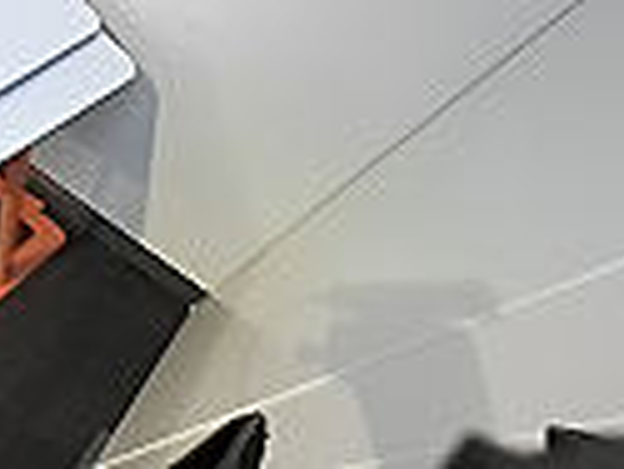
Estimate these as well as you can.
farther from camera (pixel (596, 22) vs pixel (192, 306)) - Pixel (192, 306).
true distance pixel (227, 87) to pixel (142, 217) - 19 in.
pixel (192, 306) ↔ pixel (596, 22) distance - 47 in.
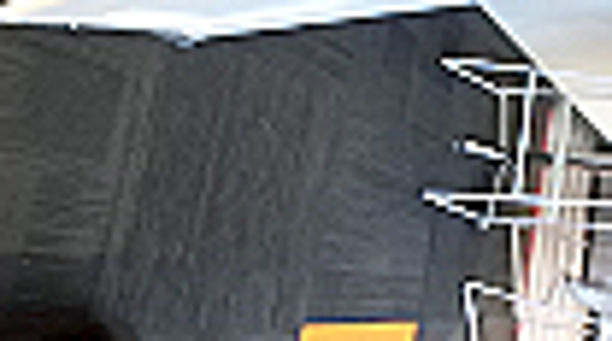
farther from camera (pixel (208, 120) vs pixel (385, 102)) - Pixel (385, 102).
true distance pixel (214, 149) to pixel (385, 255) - 33 in.
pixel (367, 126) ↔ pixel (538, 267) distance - 72 in.
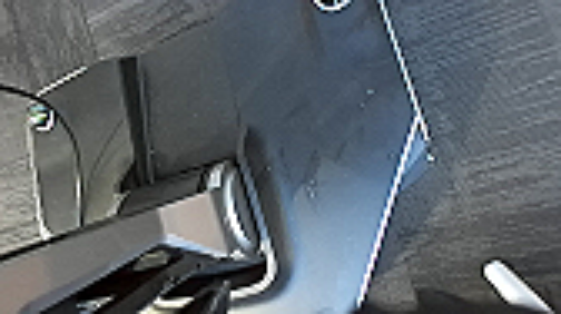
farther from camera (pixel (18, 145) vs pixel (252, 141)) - Pixel (18, 145).
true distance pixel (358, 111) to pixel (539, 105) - 19 in.
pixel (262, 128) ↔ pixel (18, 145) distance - 36 in.
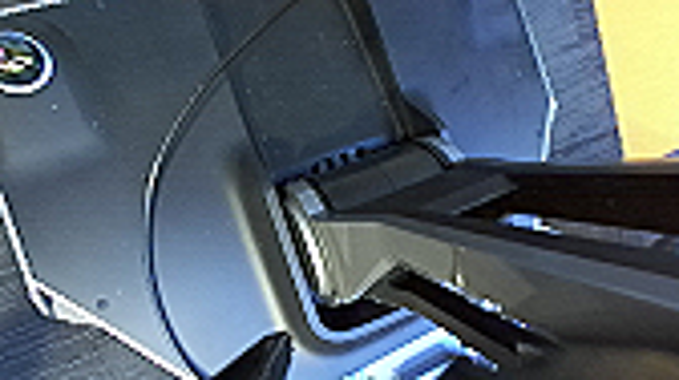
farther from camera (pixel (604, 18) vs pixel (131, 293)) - Pixel (604, 18).
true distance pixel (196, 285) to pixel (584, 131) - 41 in.
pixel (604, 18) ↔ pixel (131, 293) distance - 49 in.
